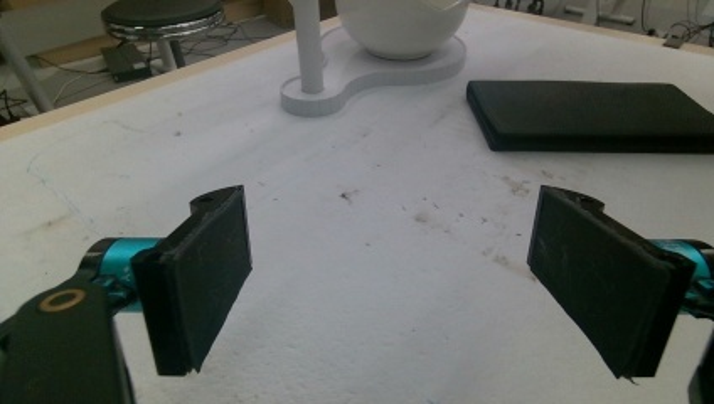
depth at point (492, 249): 21 cm
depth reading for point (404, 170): 26 cm
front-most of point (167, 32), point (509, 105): point (509, 105)
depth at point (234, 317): 17 cm
